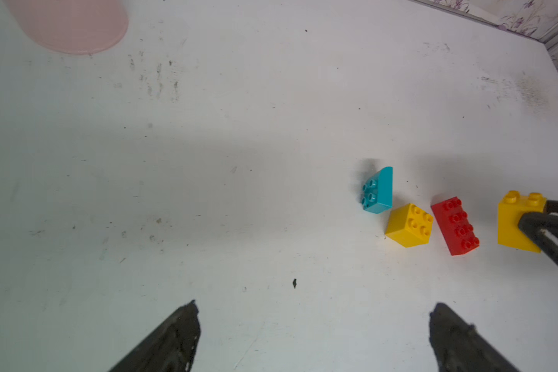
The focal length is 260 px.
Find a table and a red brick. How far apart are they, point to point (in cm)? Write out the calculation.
Table: pixel (228, 123), depth ≈ 29.6 cm
Red brick: pixel (455, 225), depth ≈ 33.2 cm
Difference across the image ≈ 30.2 cm
Depth difference = 33.2 - 29.6 = 3.6 cm
Straight-line distance = sqrt(difference across the image^2 + depth difference^2) = sqrt(30.2^2 + 3.6^2) = 30.4 cm
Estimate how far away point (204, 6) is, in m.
0.341
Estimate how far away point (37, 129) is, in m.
0.232
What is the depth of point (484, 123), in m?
0.458
